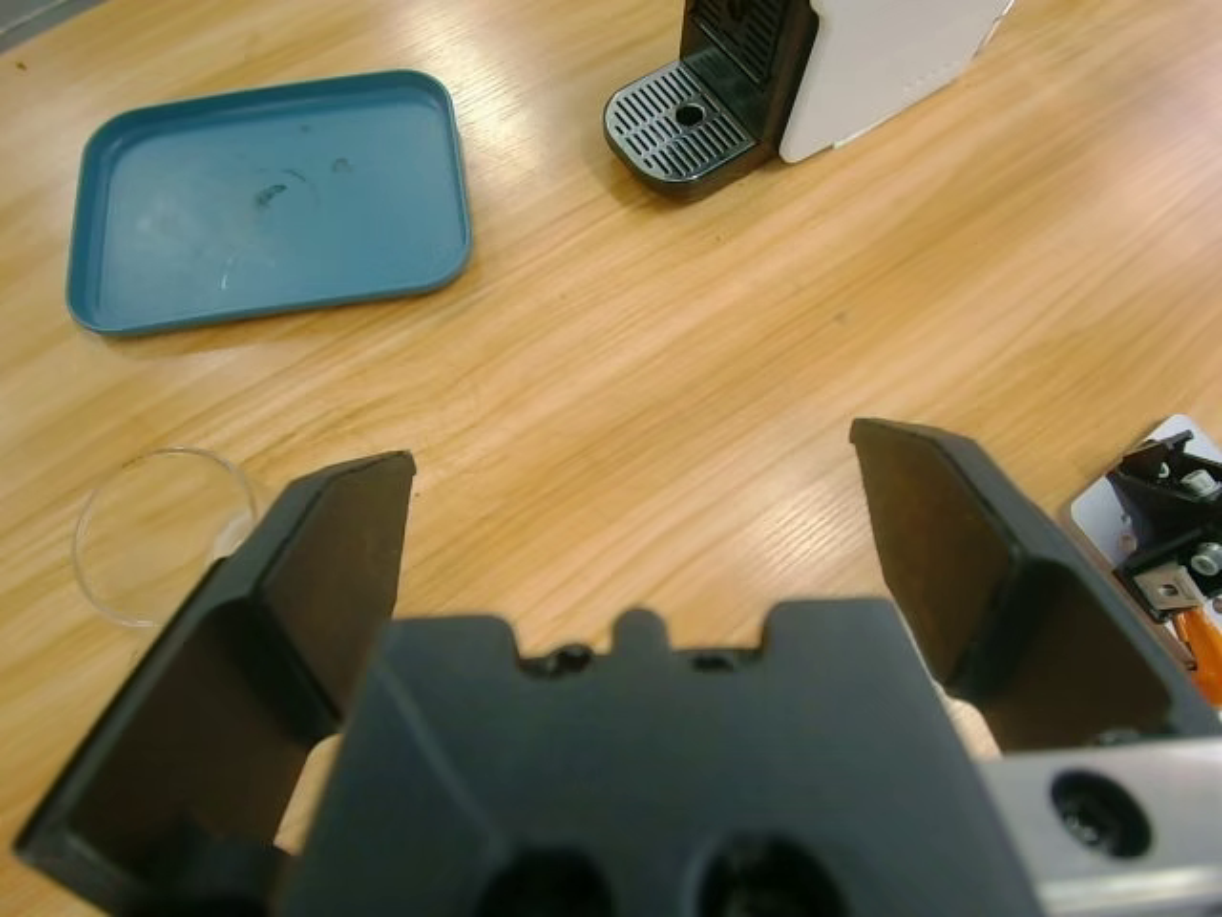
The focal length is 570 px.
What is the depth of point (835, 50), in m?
0.303
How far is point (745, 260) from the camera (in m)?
0.364
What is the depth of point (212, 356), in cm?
33.3
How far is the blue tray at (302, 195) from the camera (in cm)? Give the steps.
Actual span ~ 24.5 cm
Edge pixels: (72, 229), (462, 172)
Span in the image = sqrt((462 - 72)**2 + (229 - 172)**2) = 394 px
Depth = focal length * actual span / span in the image = 570 * 24.5 / 394 = 35.4 cm
